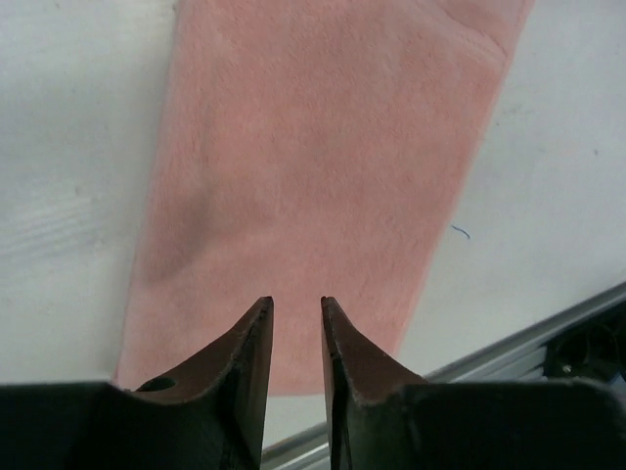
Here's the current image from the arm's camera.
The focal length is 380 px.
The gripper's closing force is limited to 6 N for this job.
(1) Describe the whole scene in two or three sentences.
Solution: A pink towel is spread out on a white surface, with a small bluish thread-like mark to its right. Two dark gripper fingers reach in from the bottom of the view. A greyish edge runs along the lower right, with a dark area beyond it.
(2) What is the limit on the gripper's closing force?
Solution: The closing force is limited to 6 N.
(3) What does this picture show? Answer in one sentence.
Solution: A pink cloth lies flat on a white surface beneath the two dark fingers of a gripper.
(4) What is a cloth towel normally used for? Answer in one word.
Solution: Drying
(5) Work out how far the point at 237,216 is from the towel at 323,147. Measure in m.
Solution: 0.062
